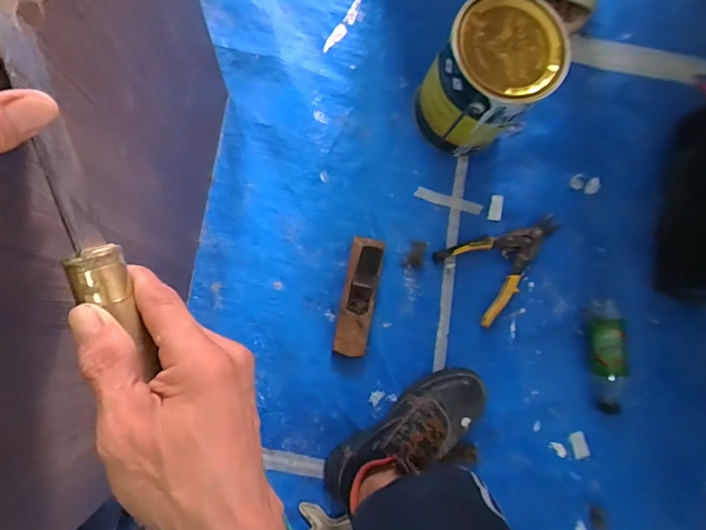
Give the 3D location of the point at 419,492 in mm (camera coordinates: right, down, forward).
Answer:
(82, 282, 561)

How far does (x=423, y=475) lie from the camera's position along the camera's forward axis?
0.589m

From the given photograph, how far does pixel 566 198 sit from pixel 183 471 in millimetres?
771

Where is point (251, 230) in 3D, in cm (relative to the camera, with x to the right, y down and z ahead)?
(-16.0, -5.5, 71.5)

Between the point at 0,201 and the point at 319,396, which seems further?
the point at 319,396

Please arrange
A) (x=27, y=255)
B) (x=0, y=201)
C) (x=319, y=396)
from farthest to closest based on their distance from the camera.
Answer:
(x=319, y=396) > (x=27, y=255) > (x=0, y=201)

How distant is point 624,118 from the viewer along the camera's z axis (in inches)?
31.09

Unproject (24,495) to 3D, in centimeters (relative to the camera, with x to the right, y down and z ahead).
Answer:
(-23.1, 16.2, 31.8)

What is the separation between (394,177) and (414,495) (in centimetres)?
48.3

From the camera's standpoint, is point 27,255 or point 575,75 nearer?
point 27,255

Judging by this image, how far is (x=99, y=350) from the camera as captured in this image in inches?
8.95

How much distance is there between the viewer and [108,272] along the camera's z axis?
0.805 feet

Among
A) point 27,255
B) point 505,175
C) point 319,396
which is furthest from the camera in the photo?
point 505,175

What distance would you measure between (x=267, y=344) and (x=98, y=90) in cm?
44.6

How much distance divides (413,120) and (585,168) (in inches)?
12.56

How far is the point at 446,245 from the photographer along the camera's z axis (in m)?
0.761

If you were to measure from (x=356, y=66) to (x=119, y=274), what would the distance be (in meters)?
0.652

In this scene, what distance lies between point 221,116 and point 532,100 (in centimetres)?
47.4

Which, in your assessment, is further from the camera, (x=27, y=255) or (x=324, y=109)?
(x=324, y=109)

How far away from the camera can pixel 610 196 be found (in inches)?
31.09

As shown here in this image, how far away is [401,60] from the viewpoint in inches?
31.13

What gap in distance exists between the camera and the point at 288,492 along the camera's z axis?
707 mm

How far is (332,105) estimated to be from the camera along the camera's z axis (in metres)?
0.766
